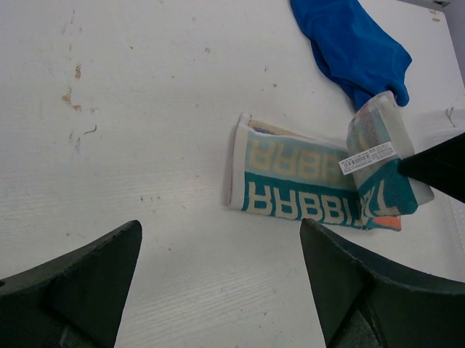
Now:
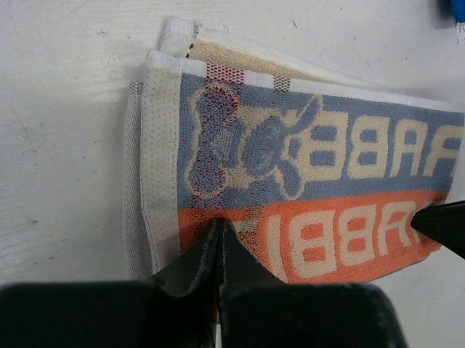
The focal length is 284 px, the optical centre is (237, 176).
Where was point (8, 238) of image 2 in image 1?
[190, 178]
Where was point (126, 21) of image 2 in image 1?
[227, 114]
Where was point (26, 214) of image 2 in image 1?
[196, 171]
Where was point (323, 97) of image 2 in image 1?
[298, 140]
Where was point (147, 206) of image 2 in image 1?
[234, 172]
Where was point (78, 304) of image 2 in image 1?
on the gripper
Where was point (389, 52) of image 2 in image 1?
[330, 125]
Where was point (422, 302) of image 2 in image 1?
hidden
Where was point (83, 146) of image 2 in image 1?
[213, 151]
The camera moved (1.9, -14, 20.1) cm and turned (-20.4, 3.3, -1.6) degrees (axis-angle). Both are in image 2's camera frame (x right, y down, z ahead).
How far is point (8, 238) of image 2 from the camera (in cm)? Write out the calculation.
In image 1: (190, 178)
Lens distortion: small
With the camera's turn undone = (190, 178) rotated by (20.4, -3.3, 1.6) degrees = (171, 70)
Parallax in y = 70 - 238 = -168 px
Pixels from centre = 70 - 176 = -106 px
Depth = (focal length * move down - pixels from centre * move ahead) / parallax = (284 * (-14) - (-106) * 20.1) / (-168) = (-3976 - (-2130.6)) / (-168) = -1845.4 / (-168) = 11.0 cm
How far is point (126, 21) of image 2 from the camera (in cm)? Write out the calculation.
In image 1: (227, 114)
Lens distortion: small
With the camera's turn undone = (227, 114) rotated by (20.4, -3.3, 1.6) degrees = (211, -8)
Parallax in x = 211 - 126 = 85 px
Pixels from centre = 211 - 237 = -26 px
Depth = (focal length * move right - pixels from centre * move ahead) / parallax = (284 * 1.9 - (-26) * 20.1) / 85 = (539.6 - (-522.6)) / 85 = 1062.2 / 85 = 12.5 cm
